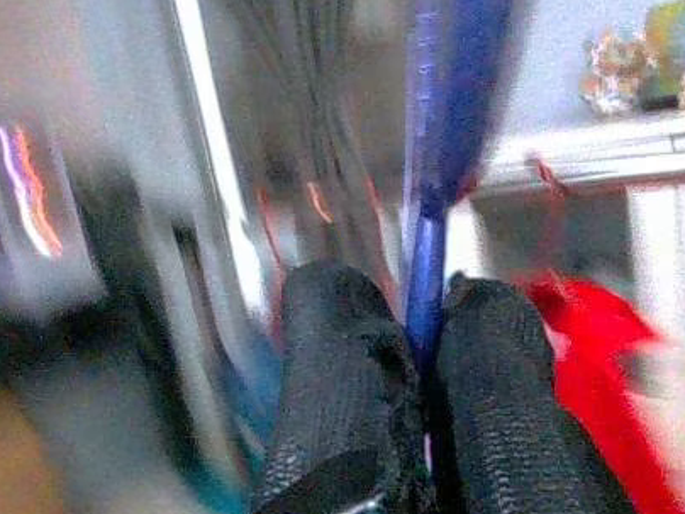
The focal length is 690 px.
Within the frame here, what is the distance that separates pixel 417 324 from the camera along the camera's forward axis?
8.8cm

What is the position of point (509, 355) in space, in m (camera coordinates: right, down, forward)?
(0.019, 0.011, 0.077)

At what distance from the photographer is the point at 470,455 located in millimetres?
63

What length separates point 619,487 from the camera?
6.2 centimetres

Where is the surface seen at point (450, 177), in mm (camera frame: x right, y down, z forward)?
(14, -10, 88)

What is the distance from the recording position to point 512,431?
0.209 feet

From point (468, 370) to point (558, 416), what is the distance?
12mm

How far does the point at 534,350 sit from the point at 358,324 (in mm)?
21

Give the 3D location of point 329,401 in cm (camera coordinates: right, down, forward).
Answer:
(-0.1, 1.4, 6.7)

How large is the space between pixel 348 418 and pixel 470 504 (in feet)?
0.044

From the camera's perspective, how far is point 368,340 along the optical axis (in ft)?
0.252

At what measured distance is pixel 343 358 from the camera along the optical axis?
7.3 centimetres

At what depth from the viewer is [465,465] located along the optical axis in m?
0.063

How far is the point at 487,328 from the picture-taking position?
0.083 metres

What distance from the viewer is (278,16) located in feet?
3.632
